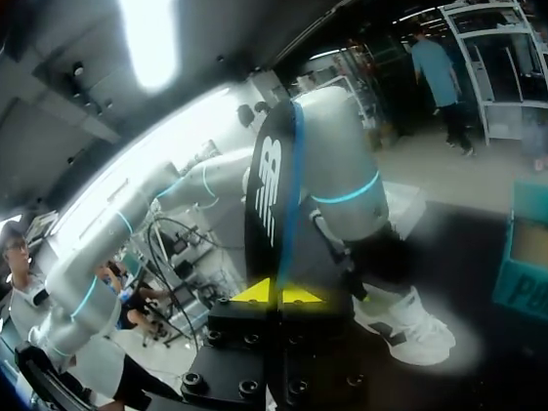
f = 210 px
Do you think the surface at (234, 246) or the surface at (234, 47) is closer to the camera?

The surface at (234, 246) is the nearer one.

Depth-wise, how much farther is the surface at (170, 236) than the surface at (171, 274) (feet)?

The surface at (170, 236) is 5.2 feet farther back.

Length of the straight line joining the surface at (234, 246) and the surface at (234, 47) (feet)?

Around 14.2 feet.

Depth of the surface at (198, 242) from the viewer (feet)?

Close to 11.5 feet.

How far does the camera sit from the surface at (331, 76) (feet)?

About 12.1 feet.

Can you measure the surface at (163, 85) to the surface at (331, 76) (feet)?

Approximately 11.9 feet.

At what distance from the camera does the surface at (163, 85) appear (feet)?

11.2 feet or so.

